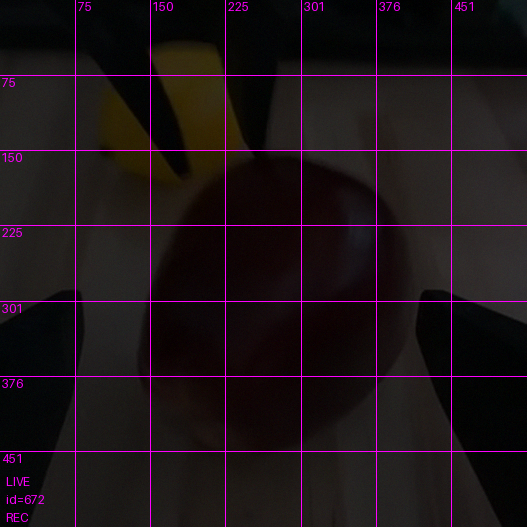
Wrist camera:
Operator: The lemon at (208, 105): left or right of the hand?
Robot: left
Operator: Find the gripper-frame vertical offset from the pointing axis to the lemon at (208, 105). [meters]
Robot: up: 0.028
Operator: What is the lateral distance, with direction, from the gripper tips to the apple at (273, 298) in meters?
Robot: right: 0.002
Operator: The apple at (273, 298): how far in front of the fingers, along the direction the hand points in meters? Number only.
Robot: 0.007
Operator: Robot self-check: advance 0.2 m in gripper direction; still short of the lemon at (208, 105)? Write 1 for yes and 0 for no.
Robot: 0
